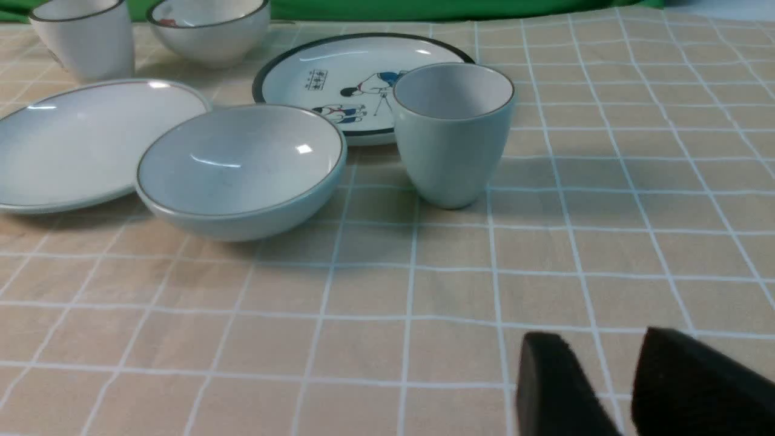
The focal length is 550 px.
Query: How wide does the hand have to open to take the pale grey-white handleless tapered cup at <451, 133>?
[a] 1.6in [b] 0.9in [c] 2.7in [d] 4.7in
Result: c
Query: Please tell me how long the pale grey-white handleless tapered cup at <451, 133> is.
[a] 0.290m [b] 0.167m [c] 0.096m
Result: c
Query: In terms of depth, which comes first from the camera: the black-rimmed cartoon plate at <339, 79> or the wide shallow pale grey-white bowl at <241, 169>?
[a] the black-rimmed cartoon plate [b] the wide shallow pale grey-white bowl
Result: b
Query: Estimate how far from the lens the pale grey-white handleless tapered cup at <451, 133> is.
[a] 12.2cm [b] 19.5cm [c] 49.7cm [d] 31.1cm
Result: d
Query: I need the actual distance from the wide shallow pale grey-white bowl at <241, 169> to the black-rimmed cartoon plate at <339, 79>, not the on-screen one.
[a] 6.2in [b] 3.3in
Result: a
